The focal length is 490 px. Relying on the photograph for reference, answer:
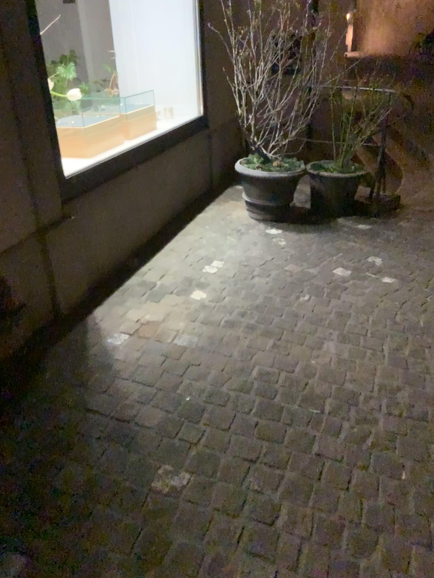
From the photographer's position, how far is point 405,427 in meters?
1.88

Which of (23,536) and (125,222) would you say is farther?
(125,222)

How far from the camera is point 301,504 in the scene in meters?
1.56

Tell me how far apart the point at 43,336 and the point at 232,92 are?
2.49 metres

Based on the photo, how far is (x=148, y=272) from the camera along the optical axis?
3.00m

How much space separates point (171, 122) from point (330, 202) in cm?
145

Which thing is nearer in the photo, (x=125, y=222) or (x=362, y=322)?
(x=362, y=322)

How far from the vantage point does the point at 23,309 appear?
2.24 meters

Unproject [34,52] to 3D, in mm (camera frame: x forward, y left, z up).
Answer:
(2113, 798, 1039)

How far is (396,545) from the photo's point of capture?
4.76 feet

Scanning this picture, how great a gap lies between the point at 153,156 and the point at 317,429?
7.46 ft

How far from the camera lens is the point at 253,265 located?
313cm

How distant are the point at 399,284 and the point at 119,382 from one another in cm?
181

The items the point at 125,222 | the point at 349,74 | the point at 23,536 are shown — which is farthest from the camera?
the point at 349,74

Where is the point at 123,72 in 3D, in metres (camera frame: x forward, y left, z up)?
(3.94, 0.76, 1.77)

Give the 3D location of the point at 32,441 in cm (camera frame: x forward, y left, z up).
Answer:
(174, 66, -54)

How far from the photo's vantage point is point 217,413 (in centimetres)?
191

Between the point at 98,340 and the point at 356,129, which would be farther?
the point at 356,129

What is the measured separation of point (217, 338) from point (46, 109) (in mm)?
1338

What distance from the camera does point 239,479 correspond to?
64.3 inches

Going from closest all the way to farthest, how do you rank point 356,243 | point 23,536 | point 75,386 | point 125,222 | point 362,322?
1. point 23,536
2. point 75,386
3. point 362,322
4. point 125,222
5. point 356,243

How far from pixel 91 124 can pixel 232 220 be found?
132 cm

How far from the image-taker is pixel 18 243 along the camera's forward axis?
216 centimetres
